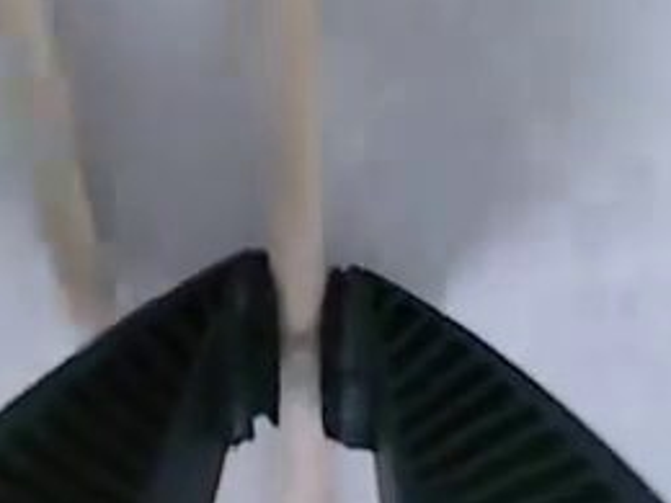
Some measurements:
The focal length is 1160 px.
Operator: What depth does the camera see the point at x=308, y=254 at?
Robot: ~13.1 cm
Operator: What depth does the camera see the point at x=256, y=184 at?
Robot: ~12.9 cm
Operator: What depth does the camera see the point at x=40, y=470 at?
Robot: ~10.0 cm
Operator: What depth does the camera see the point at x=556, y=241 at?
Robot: ~13.2 cm
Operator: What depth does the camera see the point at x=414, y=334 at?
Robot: ~11.8 cm
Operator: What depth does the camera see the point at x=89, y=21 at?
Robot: ~12.0 cm
